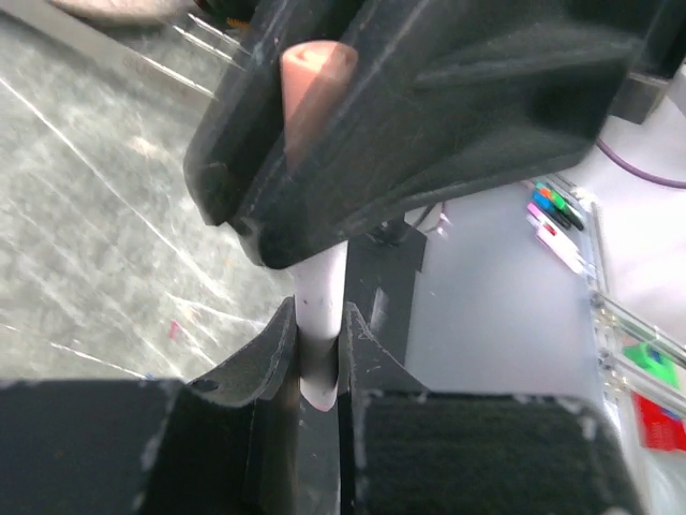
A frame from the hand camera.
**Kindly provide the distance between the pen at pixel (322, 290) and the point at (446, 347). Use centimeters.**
Looks like 46.7cm.

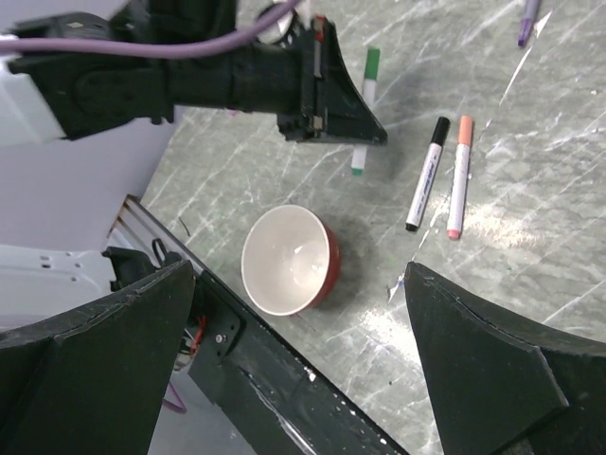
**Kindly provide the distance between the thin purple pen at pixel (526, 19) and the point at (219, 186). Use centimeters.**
Looks like 43.2cm.

